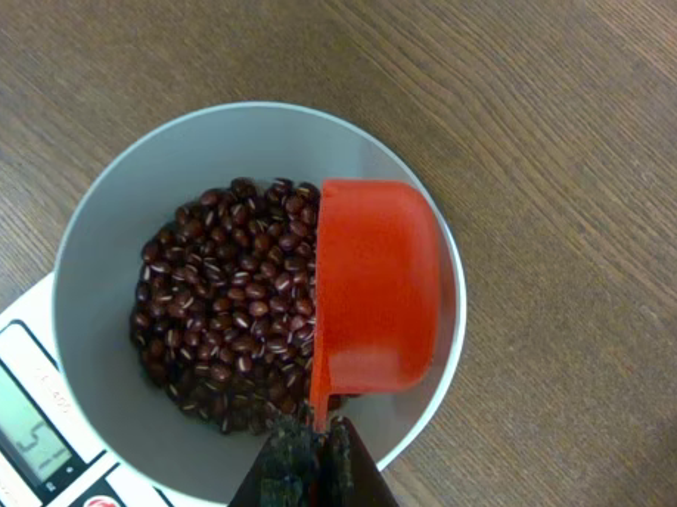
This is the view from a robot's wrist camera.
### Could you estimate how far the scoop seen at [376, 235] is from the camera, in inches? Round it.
4

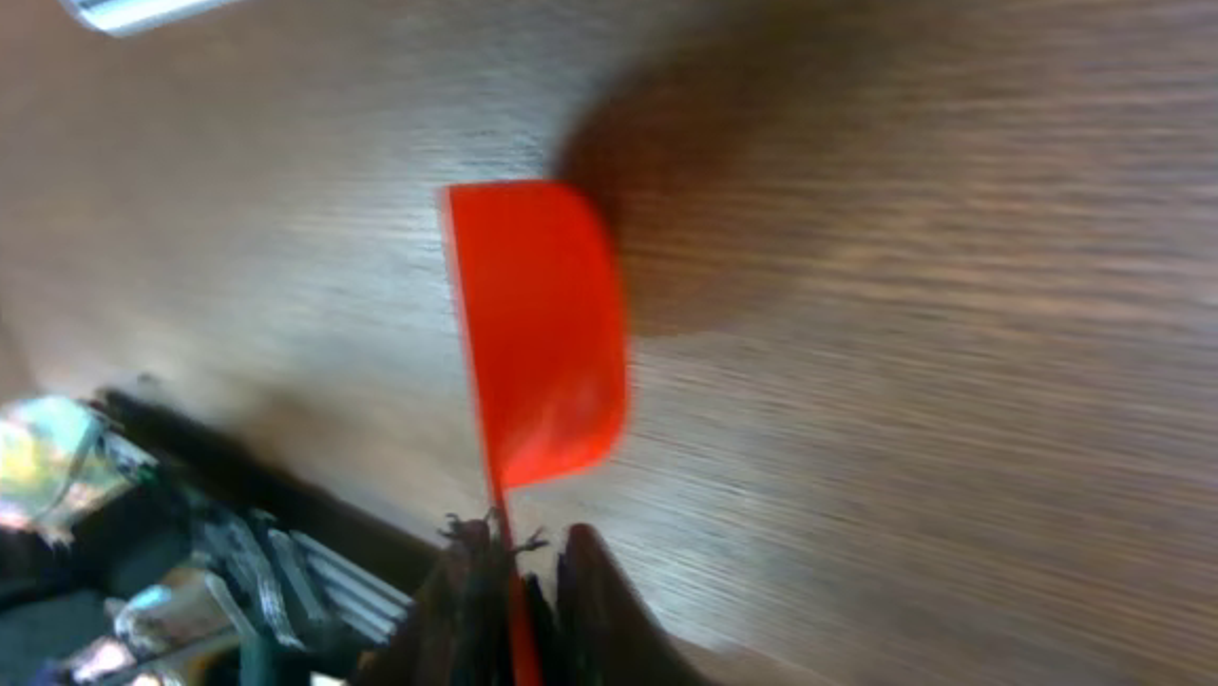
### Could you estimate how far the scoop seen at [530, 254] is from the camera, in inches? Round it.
4

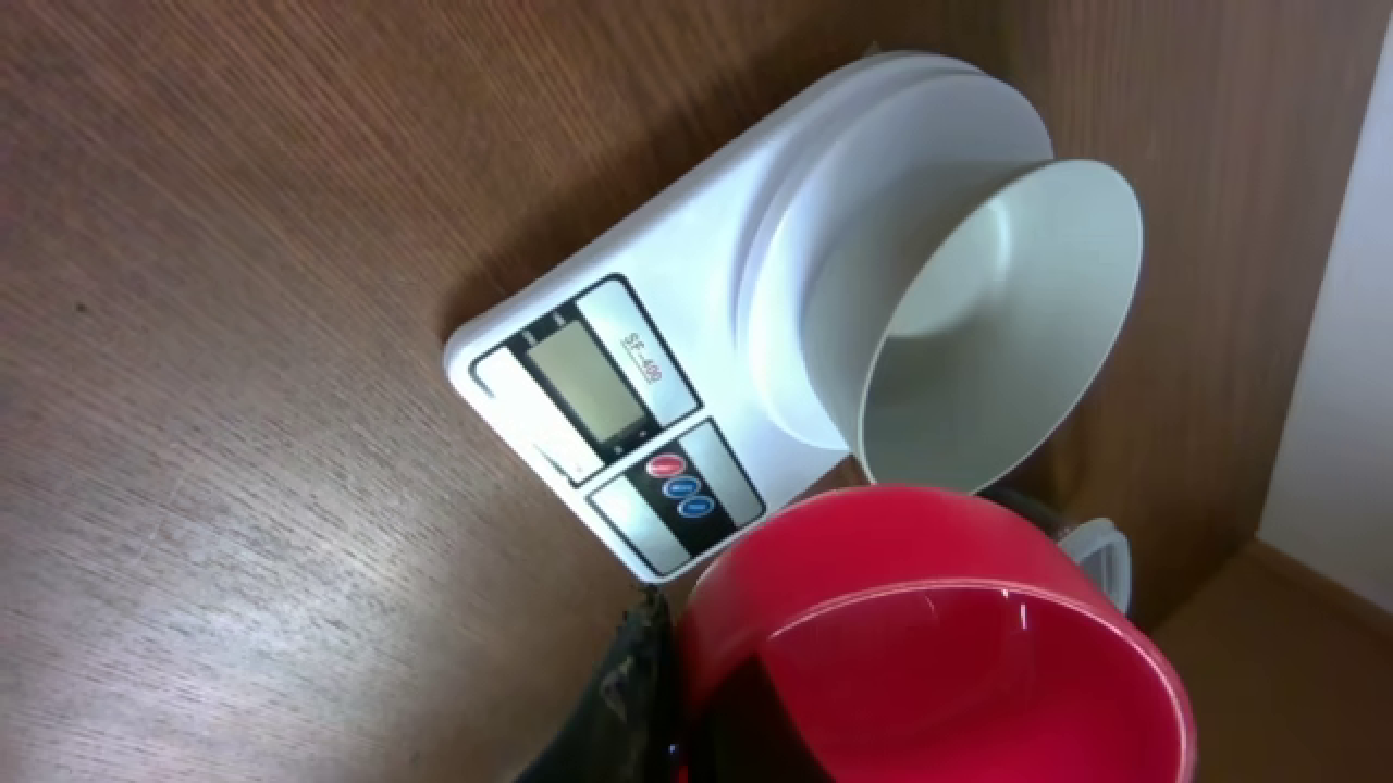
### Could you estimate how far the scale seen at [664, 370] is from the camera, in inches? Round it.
10

